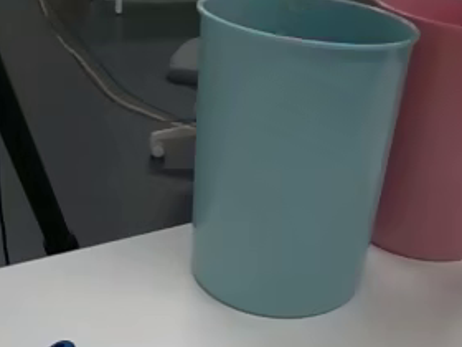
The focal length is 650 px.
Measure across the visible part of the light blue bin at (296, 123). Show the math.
Real size ≈ 12.6 cm
Edge pixels: (197, 151), (386, 158)
Apparent size = √((386 − 197)² + (158 − 151)²) = 189 px
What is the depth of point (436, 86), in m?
0.484
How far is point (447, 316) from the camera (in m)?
0.484
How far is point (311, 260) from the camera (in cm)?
43.2
